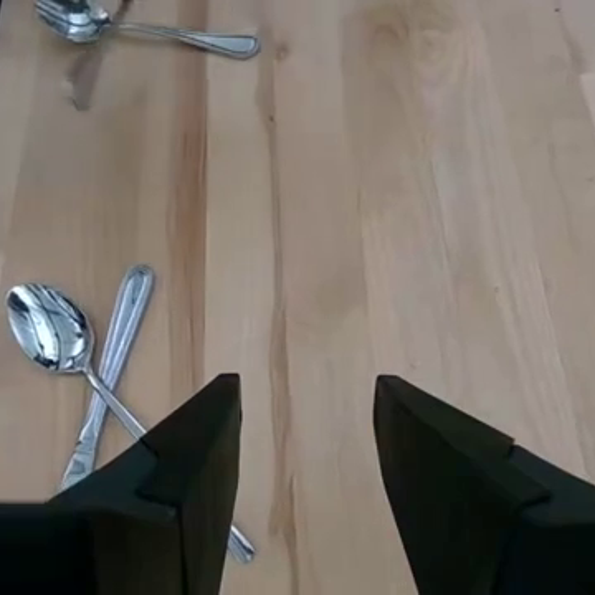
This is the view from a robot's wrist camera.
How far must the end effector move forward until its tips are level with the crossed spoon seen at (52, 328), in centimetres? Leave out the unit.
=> 18.3
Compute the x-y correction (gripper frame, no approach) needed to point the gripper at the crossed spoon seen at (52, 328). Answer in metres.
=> left 0.130; down 0.066
